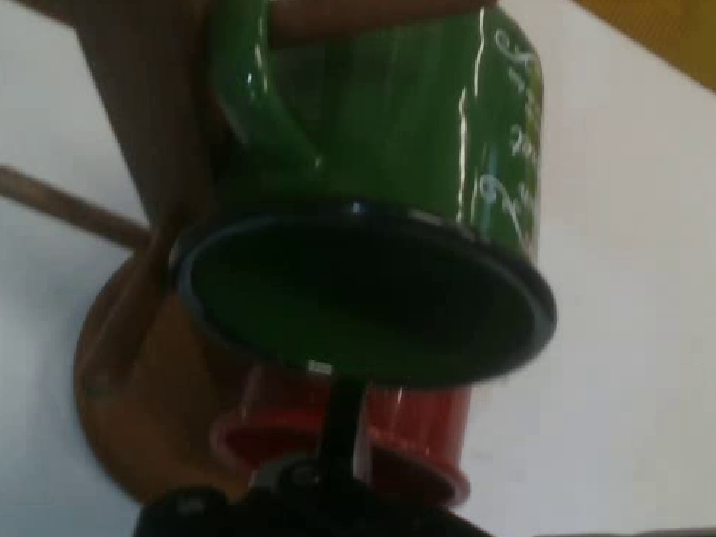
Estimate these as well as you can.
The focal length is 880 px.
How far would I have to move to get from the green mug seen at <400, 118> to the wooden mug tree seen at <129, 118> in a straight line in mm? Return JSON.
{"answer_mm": 63}
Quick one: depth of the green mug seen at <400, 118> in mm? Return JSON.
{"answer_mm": 189}
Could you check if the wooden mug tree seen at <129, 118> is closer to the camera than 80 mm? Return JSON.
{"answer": false}
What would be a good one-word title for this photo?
Mugs
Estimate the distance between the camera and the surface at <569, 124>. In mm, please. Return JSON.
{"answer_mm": 497}
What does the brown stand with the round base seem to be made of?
It seems to be made of wood.
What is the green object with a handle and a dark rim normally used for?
It is normally used for drinking, such as coffee or tea.
